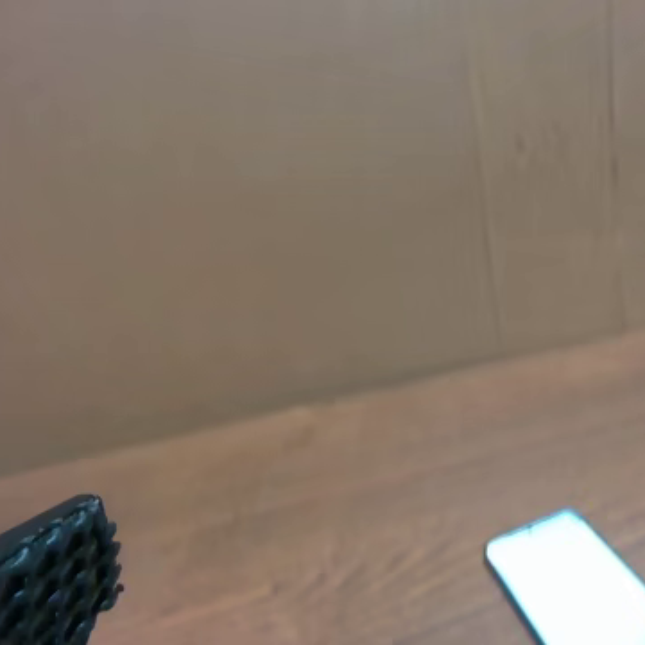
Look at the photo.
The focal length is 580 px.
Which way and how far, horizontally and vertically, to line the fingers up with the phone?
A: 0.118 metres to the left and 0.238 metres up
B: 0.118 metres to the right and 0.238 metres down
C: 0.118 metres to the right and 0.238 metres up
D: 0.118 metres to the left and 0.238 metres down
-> B
